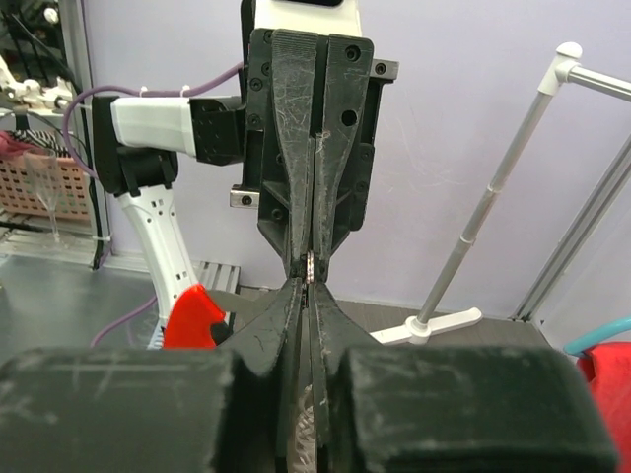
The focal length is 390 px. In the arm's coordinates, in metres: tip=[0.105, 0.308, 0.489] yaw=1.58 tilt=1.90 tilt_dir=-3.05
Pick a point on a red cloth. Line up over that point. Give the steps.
Red cloth: at (605, 367)
Going straight down, the gripper lands at: (304, 287)
Gap right in the image ≈ 0.287 m
Gap up in the image ≈ 0.110 m, ignoring height (the point only appears below the landing spot because of the viewpoint)
Image right, in the arm's axes = (cos(yaw), sin(yaw)) = (cos(1.58), sin(1.58)) = (-0.009, 1.000)
Image up, in the arm's axes = (-sin(yaw), cos(yaw)) = (-1.000, -0.009)
Move = gap right × image right + gap up × image up = 0.287 × (-0.009, 1.000) + 0.110 × (-1.000, -0.009) = (-0.113, 0.286) m
Goal = tip + move = (0.105, 0.308) + (-0.113, 0.286) = (-0.008, 0.594) m
Length of the move = √((-0.113)² + 0.286²) = 0.308 m
Lined up already (within 0.02 m)? 0.308 ≥ 0.02, so no
